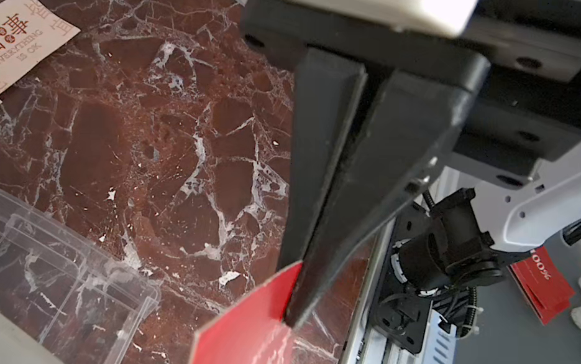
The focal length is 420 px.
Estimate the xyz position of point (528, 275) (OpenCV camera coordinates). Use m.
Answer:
(0.331, 0.128, 0.699)

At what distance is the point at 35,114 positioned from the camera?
43.5cm

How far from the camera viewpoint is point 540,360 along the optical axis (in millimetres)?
648

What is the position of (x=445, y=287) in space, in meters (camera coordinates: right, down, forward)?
(0.187, 0.127, 0.588)

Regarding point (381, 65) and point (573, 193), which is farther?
point (573, 193)

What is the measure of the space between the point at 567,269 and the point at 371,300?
397mm

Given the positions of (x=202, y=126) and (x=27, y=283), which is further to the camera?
(x=202, y=126)

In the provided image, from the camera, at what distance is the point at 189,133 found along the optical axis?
20.94 inches

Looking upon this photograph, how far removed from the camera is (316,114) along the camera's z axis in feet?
0.419

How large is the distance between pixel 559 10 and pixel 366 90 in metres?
0.045

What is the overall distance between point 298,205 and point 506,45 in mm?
66

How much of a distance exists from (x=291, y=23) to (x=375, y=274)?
1.585 ft

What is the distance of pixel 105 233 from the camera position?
1.374 feet

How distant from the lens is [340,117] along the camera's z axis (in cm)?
12.6

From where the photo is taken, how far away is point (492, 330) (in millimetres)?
631

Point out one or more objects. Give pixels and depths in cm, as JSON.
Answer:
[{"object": "drawer", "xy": [21, 237], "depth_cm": 37.1}]

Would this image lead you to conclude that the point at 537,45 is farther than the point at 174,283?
No

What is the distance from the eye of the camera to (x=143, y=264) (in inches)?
16.77
